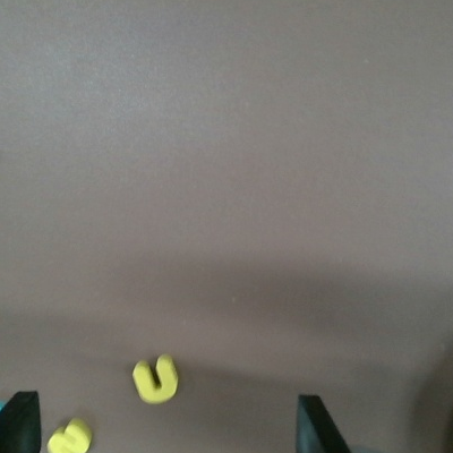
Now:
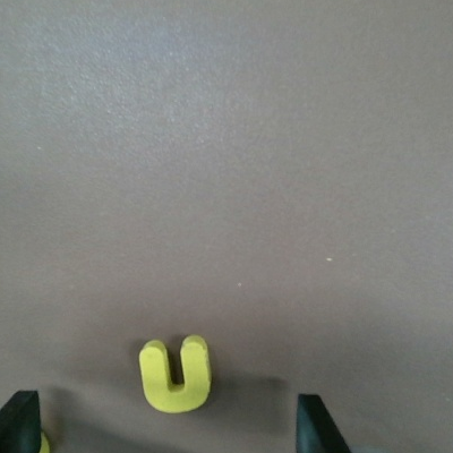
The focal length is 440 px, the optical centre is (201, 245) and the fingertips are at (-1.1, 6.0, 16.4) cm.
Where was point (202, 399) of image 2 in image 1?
[173, 391]
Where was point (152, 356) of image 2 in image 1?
[141, 372]
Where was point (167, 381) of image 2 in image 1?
[152, 384]
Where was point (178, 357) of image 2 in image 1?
[155, 370]
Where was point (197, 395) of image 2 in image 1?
[171, 389]
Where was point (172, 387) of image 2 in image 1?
[156, 387]
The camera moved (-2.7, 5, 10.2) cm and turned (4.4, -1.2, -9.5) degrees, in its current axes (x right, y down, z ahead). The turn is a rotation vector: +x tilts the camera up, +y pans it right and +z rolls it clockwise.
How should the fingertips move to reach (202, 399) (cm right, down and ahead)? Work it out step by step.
In image 1: (173, 391)
Lens distortion: small
Without the rotation = (173, 391) rotated by (-4.4, 1.2, 9.5) degrees = (154, 423)
Disparity in x = 154 - 202 = -48 px
Pixels from centre = 154 - 201 = -47 px
Depth = (focal length * move right - pixels from centre * move ahead) / disparity = (440 * (-2.7) - (-47) * 10.2) / (-48) = (-1188 - (-479.4)) / (-48) = -708.6 / (-48) = 14.8 cm
Right of the camera = (x - centre x) * depth / focal length = (202 - 201) * 14.8 / 440 = 0.0 cm
Down from the camera = (y - centre y) * depth / focal length = (399 - 245) * 14.8 / 440 = 5.2 cm
Offset = (right, down, depth) - fingertips = (0.0, 5.2, 14.8) - (-1.1, 6.0, 16.4) = (1.1, -0.8, -1.6) cm
Between the fingers? yes
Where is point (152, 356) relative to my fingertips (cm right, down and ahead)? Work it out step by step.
In image 1: (141, 372)
Lens distortion: small
Without the rotation = (141, 372) rotated by (-4.4, 1.2, 9.5) degrees = (126, 398)
Disparity in y = 398 - 356 = 42 px
Pixels from centre = 398 - 245 = 153 px
Depth = (focal length * move down - pixels from centre * move ahead) / disparity = (440 * 5 - 153 * 10.2) / 42 = (2200 - 1560.6) / 42 = 639.4 / 42 = 15.2 cm
Right of the camera = (x - centre x) * depth / focal length = (152 - 201) * 15.2 / 440 = -1.7 cm
Down from the camera = (y - centre y) * depth / focal length = (356 - 245) * 15.2 / 440 = 3.8 cm
Offset = (right, down, depth) - fingertips = (-1.7, 3.8, 15.2) - (-1.1, 6.0, 16.4) = (-0.6, -2.2, -1.2) cm
Between the fingers? no
